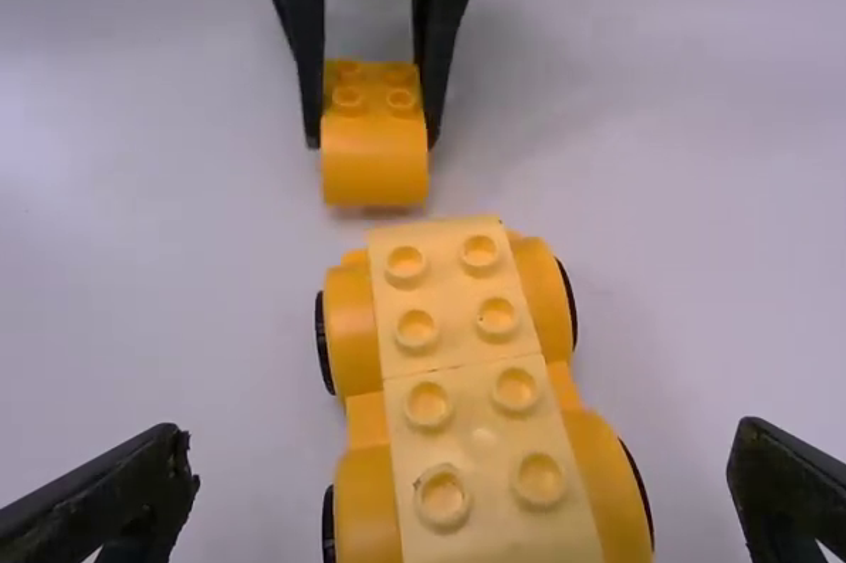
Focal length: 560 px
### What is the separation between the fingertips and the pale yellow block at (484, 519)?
0.4 in from the fingertips.

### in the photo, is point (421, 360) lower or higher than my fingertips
In the photo, point (421, 360) appears higher than the fingertips.

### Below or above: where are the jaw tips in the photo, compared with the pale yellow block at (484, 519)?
In the photo, the jaw tips are above the pale yellow block at (484, 519).

